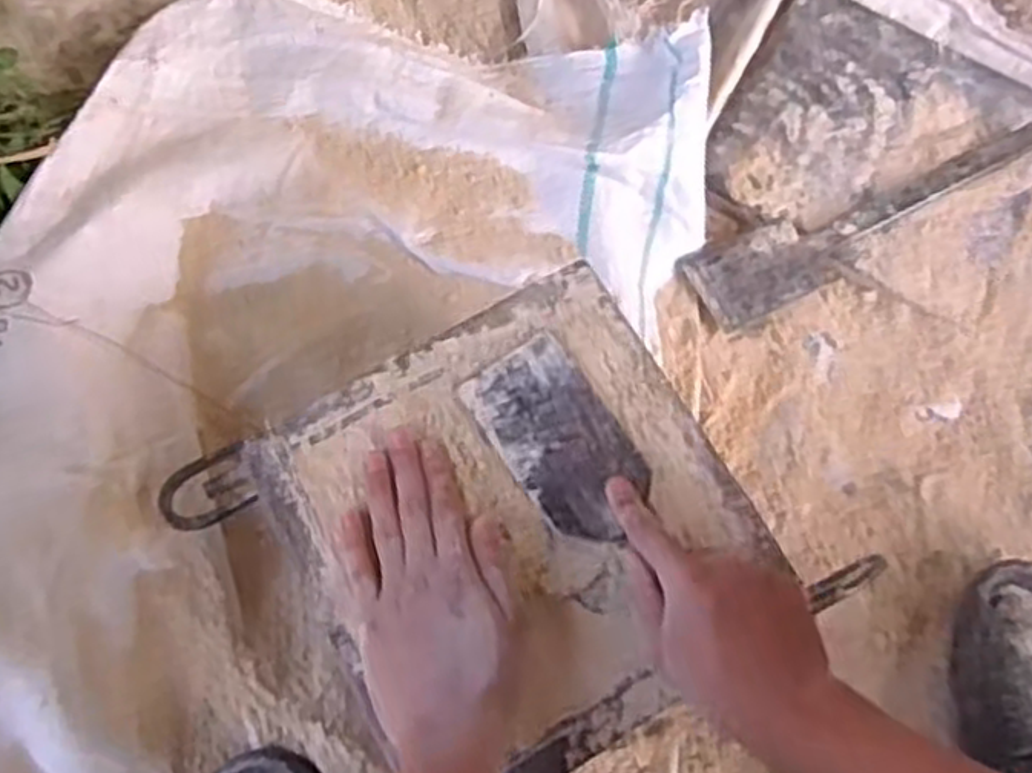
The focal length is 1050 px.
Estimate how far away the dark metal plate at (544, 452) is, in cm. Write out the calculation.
Opposite edges: (493, 362), (620, 540)
Real size ≈ 13.0 cm
Apparent size = √((620 - 493)² + (540 - 362)²) = 219 px
Distance = focal length × real size / apparent size = 1050 × 13.0 / 219 = 62.3 cm
